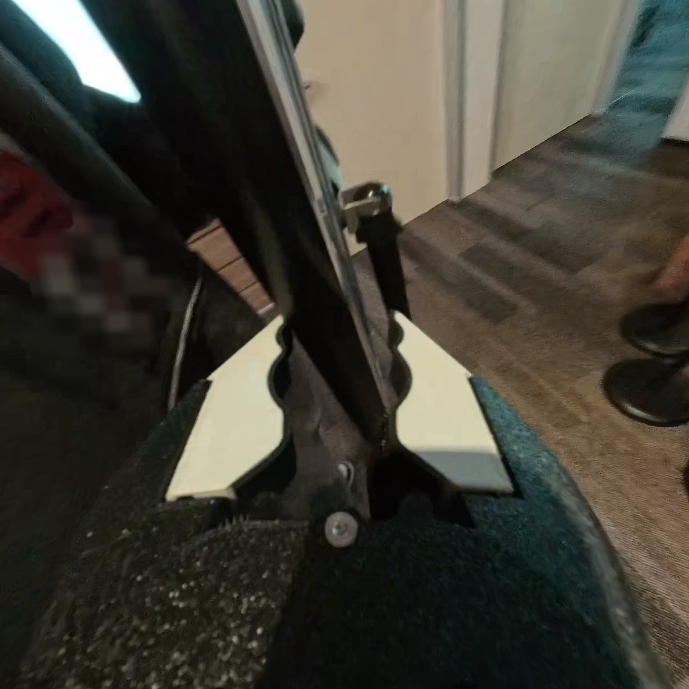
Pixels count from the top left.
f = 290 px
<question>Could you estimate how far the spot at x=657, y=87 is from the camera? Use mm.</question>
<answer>around 1992 millimetres</answer>
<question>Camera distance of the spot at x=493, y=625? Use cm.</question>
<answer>around 4.1 centimetres</answer>
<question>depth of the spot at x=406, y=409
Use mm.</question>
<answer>around 81 millimetres</answer>
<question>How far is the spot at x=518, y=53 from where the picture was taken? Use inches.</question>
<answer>around 62.0 inches</answer>
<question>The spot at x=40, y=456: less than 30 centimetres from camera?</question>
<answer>yep</answer>
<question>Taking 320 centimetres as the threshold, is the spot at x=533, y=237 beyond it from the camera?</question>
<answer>nope</answer>
